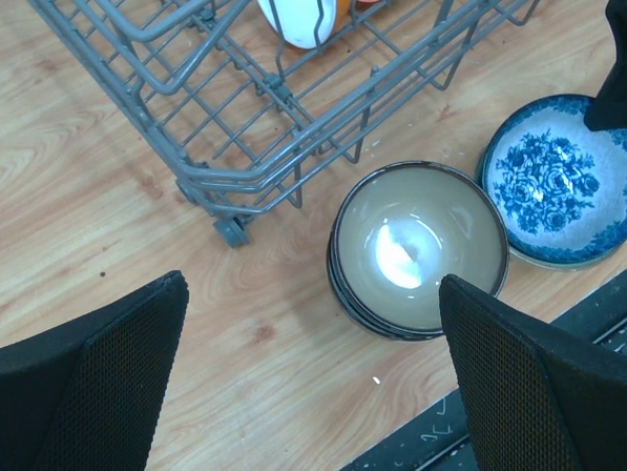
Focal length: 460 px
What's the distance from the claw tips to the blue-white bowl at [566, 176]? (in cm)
Roughly 27.4 cm
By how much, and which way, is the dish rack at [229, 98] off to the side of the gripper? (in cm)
7.8 cm left
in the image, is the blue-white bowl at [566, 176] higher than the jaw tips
Yes
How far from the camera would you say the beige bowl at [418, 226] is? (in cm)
Roughly 33.4 cm
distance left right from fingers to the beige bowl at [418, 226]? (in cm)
7.5 cm right
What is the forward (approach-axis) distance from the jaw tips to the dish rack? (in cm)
Roughly 25.6 cm
